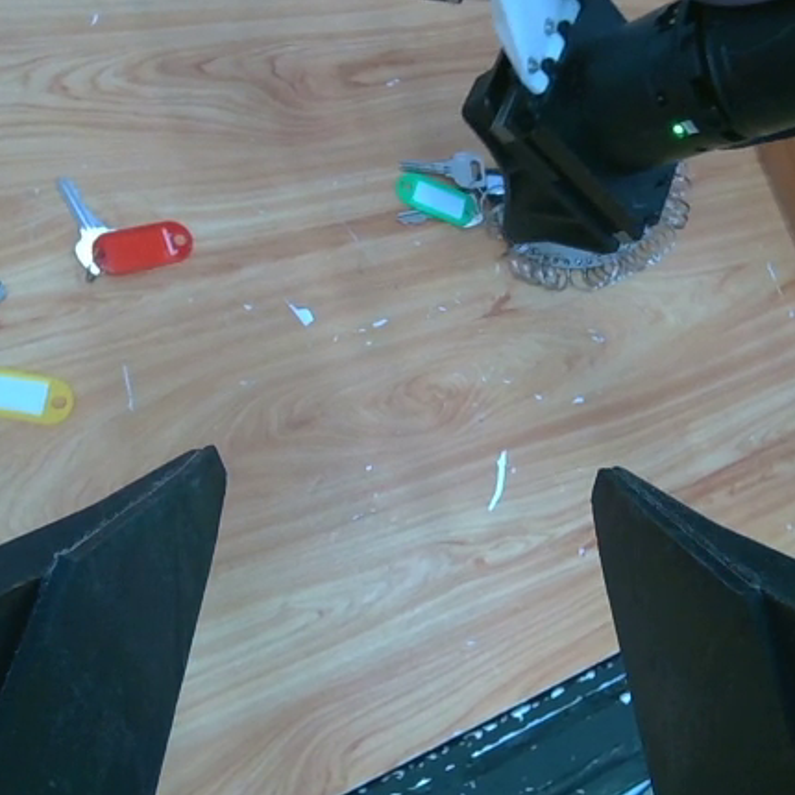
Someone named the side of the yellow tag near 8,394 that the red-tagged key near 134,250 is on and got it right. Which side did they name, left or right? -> right
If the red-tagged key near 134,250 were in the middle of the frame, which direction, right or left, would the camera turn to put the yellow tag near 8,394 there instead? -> left
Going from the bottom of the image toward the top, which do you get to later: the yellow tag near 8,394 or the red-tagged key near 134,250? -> the red-tagged key
